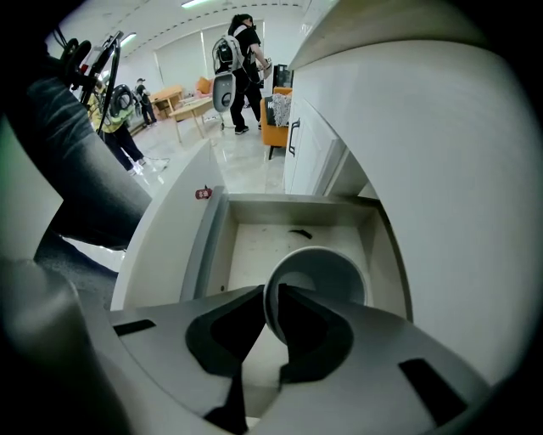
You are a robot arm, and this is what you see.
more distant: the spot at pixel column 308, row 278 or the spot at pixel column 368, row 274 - The spot at pixel column 368, row 274
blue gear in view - No
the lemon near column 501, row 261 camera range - No lemon in view
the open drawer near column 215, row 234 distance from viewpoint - 129 millimetres
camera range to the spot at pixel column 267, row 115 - 820 millimetres
